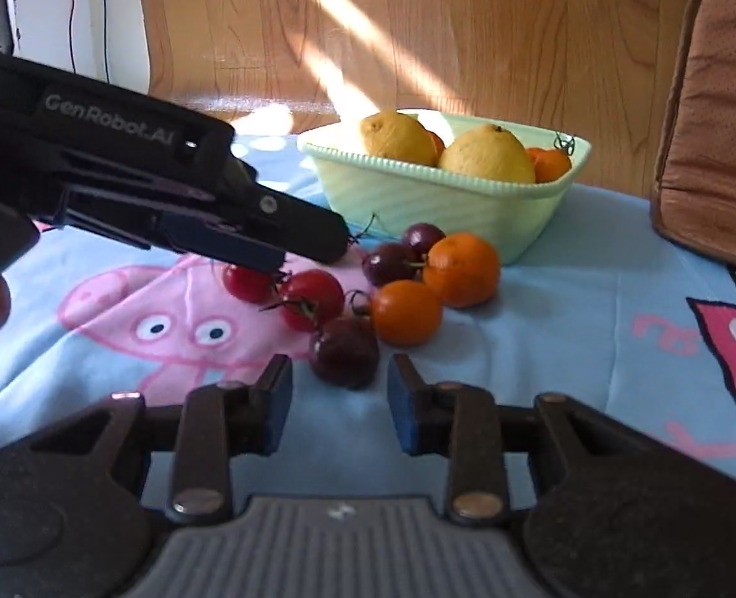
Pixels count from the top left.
Operator: What depth does the camera see pixel (58, 330) at? Reply in plain English.
Robot: Pixel (58, 330) sits about 21.0 cm away.
Operator: Estimate how far pixel (390, 108) lies from pixel (363, 258) in the physical scene. Reply in plain English.
Robot: 29.3 cm
Operator: Pixel (641, 9) is how far from the camera? Reply in plain English.
Robot: I'd say 31.3 cm.
